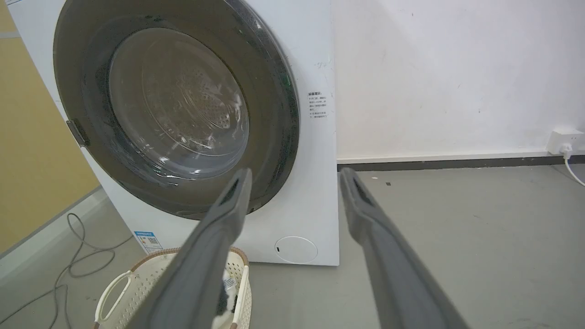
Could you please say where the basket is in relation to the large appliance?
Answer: The basket is on the floor in front of the washing machine, near its lower part.
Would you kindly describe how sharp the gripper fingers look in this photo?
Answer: Blurry and out of focus.
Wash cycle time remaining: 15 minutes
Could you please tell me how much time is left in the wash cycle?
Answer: There are 15 minutes left in the wash cycle.
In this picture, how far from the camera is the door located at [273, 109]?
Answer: Roughly 0.375 m
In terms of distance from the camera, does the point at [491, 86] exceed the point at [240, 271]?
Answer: Yes
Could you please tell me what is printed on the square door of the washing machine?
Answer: The machine's door is actually round, not square, and no clear printing can be read on it.
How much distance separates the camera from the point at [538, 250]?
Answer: Roughly 0.583 m
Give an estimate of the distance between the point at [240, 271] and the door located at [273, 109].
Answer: Roughly 0.382 m
